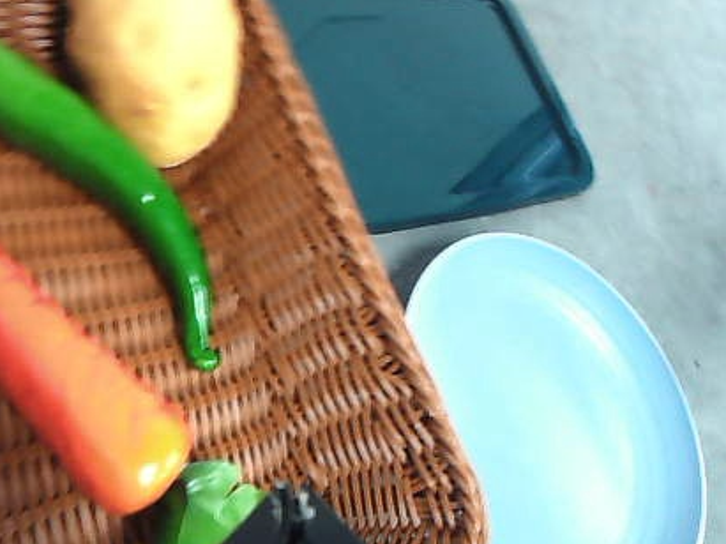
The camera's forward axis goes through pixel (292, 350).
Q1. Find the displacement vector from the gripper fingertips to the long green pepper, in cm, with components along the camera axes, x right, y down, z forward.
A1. [-7.9, -10.4, 15.8]

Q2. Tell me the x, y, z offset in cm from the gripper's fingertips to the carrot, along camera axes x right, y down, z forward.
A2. [-8.8, -3.0, 12.1]

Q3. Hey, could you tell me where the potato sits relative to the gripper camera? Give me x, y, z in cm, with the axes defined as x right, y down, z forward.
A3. [-4.9, -11.5, 29.1]

